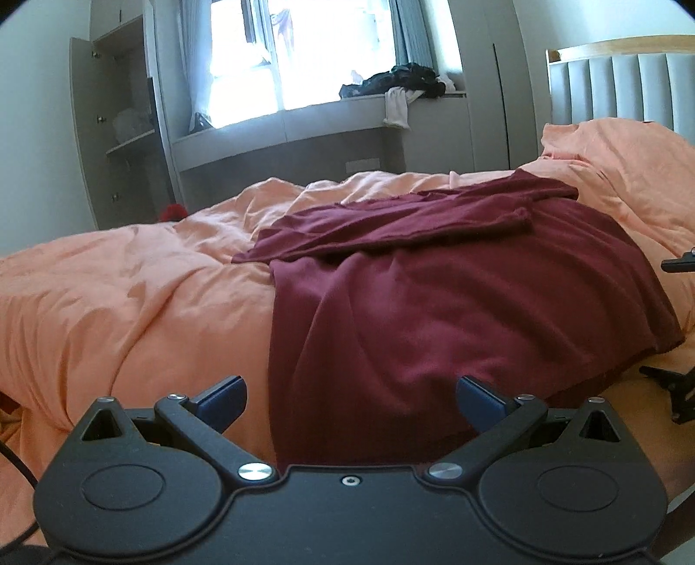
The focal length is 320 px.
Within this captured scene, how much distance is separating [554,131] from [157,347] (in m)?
1.27

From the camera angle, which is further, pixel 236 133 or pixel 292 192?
pixel 236 133

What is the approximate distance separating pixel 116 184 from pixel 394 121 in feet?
5.90

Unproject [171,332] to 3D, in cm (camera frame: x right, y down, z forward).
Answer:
(-13.9, 2.4, 22.0)

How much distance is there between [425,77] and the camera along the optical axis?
1.62 m

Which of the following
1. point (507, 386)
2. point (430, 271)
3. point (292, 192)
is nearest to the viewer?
point (507, 386)

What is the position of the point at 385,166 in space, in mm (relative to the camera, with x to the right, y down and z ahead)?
(219, -973, 2224)

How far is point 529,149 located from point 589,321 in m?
2.21

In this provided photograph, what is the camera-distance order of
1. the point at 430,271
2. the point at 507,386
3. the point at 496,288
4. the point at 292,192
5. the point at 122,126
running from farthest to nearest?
1. the point at 122,126
2. the point at 292,192
3. the point at 430,271
4. the point at 496,288
5. the point at 507,386

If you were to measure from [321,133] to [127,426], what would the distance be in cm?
189.5

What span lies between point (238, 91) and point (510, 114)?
1.96 metres

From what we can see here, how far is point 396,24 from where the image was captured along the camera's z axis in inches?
69.10

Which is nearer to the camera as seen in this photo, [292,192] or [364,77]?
[292,192]

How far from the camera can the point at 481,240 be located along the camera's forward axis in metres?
0.26

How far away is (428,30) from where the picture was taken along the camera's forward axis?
1731 millimetres

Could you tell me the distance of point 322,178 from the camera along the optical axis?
2.24 meters

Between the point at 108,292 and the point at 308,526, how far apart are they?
1.226 feet

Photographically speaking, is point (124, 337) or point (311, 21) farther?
point (311, 21)

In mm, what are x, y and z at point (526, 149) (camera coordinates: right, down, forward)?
(1164, -1031, 1833)

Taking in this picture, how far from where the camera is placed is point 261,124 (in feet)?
5.26

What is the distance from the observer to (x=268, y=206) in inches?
27.68

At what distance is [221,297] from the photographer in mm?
242

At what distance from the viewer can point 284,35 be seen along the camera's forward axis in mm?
2036
